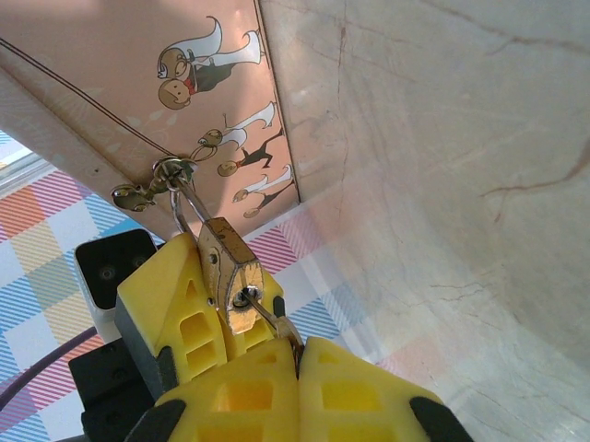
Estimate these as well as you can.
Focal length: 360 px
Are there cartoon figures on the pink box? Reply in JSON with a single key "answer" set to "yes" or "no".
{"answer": "yes"}
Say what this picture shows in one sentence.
A yellow gripper holds a key at a small padlock that hangs from the clasp of a pink illustrated box.
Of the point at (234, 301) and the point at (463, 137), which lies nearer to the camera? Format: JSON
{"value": "point at (463, 137)"}
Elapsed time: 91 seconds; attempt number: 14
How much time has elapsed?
The elapsed time is 91 seconds.
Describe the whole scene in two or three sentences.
A pink box decorated with cartoon figures has a metal clasp with a small brass padlock hanging from it, and yellow gripper fingers hold a key at the lock. Beneath them is a cloth with a colourful checked pattern. A pale, veined surface that looks like marble fills the right side.
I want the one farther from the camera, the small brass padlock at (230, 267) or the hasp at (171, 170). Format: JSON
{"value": "hasp"}
